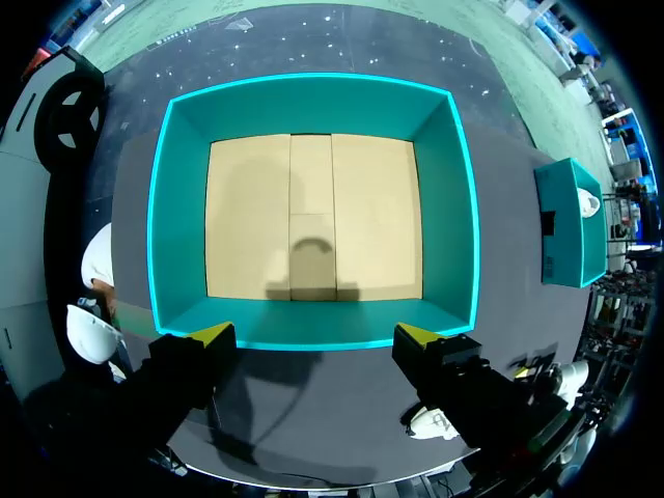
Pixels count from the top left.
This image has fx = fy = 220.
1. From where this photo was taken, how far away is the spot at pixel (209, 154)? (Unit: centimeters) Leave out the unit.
31.8
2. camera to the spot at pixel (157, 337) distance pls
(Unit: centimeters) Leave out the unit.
32.3
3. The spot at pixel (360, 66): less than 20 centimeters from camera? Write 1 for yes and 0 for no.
0
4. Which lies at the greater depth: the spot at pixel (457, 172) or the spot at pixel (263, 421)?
spot at pixel (263, 421)
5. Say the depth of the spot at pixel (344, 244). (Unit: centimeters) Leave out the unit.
33.0
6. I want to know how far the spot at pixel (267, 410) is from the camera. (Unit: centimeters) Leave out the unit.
33.3
